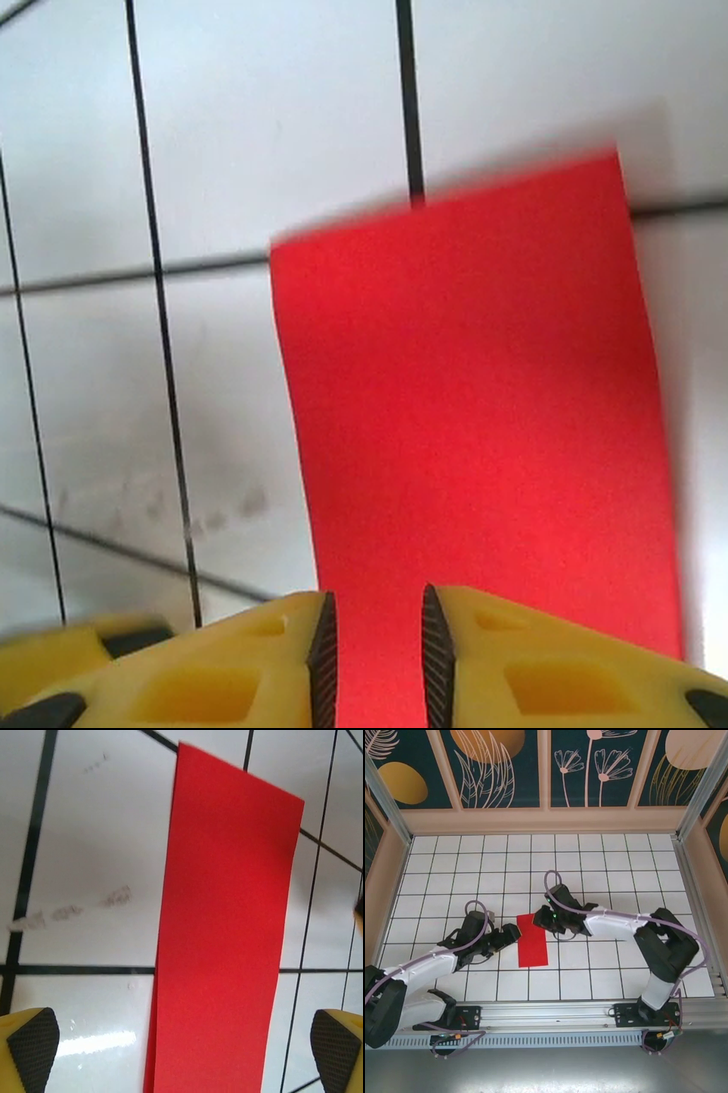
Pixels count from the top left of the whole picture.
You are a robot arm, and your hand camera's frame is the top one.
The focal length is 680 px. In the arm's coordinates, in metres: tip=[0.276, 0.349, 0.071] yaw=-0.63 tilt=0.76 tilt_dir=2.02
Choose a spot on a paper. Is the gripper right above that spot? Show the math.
Paper: pixel (478, 435)
Where the gripper would land: (565, 509)
Offset right in the image ≈ -0.019 m
Offset up in the image ≈ 0.013 m
Image right, in the arm's axes = (cos(yaw), sin(yaw)) = (cos(-0.63), sin(-0.63)) = (0.808, -0.589)
Image up, in the arm's axes = (-sin(yaw), cos(yaw)) = (0.589, 0.808)
Move = offset right * image right + offset up * image up = -0.019 * (0.808, -0.589) + 0.013 * (0.589, 0.808) = (-0.008, 0.022) m
New position = tip + move = (0.276, 0.349) + (-0.008, 0.022) = (0.268, 0.371) m
Distance to move = sqrt((-0.008)^2 + 0.022^2) = 0.023 m
Lined up (within 0.02 m)? 0.023 >= 0.02, so no
